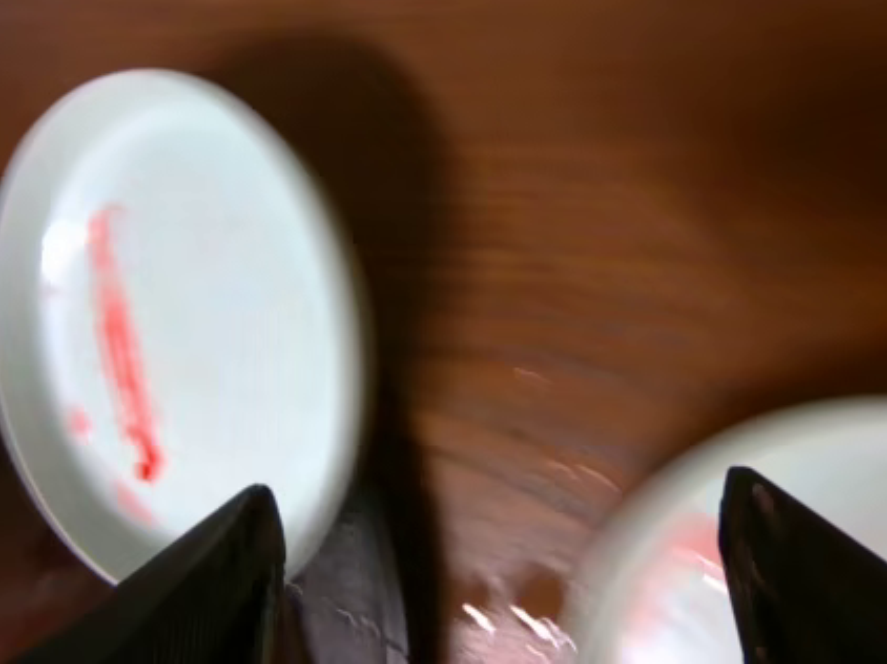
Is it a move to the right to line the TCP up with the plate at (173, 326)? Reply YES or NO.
NO
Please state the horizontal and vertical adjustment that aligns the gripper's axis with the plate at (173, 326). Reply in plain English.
In the gripper frame, pointing the fingers straight at the plate at (173, 326) calls for a shift of 4.5 inches left and 1.9 inches down.
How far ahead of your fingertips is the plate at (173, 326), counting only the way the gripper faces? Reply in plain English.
To be level with the plate at (173, 326), the gripper must still advance 5.9 inches.
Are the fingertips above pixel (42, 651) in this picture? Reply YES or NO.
YES.
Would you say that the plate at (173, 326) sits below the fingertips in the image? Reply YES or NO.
NO.
